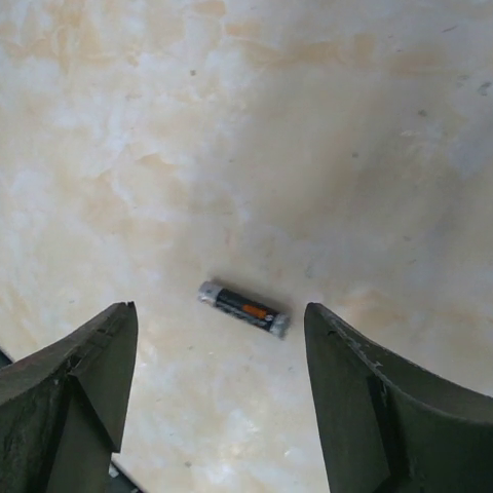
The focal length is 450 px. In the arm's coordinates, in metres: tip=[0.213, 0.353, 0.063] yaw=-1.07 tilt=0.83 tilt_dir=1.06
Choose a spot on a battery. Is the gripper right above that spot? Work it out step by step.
Battery: at (233, 303)
Where the gripper would land: (275, 279)
Gap right in the picture ≈ -0.017 m
Gap up in the picture ≈ -0.013 m
Picture right, in the arm's axes = (cos(yaw), sin(yaw)) = (cos(-1.07), sin(-1.07)) = (0.480, -0.877)
Picture up, in the arm's axes = (-sin(yaw), cos(yaw)) = (0.877, 0.480)
Move = gap right · picture right + gap up · picture up = -0.017 · (0.480, -0.877) + (-0.013) · (0.877, 0.480) = (-0.020, 0.009) m
New position = tip + move = (0.213, 0.353) + (-0.020, 0.009) = (0.193, 0.362) m
Length of the move = √((-0.020)² + 0.009²) = 0.022 m
Lined up (within 0.02 m)? 0.022 ≥ 0.02, so no
